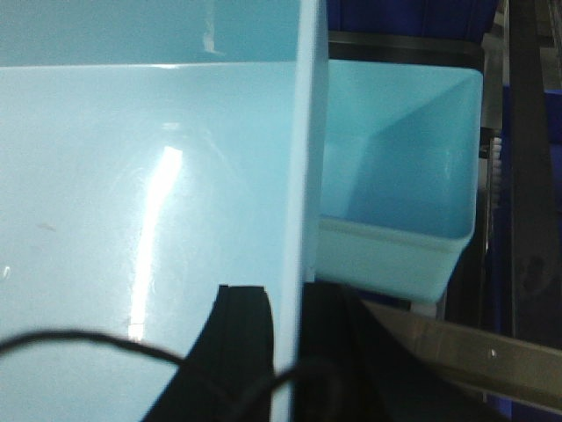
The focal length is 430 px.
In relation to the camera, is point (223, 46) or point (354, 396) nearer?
point (354, 396)

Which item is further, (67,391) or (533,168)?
(533,168)

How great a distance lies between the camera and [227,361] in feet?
0.251

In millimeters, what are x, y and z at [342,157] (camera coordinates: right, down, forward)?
(83, -54, 601)

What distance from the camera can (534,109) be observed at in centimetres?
52.9

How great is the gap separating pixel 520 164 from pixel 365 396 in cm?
47.2

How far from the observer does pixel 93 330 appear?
0.649 feet

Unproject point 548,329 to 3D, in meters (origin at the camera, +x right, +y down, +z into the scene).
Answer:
(0.221, 0.110, 0.367)

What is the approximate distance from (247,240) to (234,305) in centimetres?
10.6

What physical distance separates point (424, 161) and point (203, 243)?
0.438 meters

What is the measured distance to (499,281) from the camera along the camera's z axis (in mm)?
421

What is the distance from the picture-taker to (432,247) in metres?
0.360

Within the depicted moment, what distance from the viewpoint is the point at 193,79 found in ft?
0.747

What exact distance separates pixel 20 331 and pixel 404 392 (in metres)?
0.196

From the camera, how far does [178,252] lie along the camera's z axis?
0.202m

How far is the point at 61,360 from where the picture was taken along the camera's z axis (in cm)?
19.5

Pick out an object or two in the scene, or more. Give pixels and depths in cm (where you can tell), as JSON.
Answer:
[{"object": "dark upright post", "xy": [527, 176], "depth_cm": 46.1}, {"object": "rail", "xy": [474, 352]}]

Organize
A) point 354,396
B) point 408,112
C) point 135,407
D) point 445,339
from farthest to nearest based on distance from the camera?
1. point 408,112
2. point 445,339
3. point 135,407
4. point 354,396
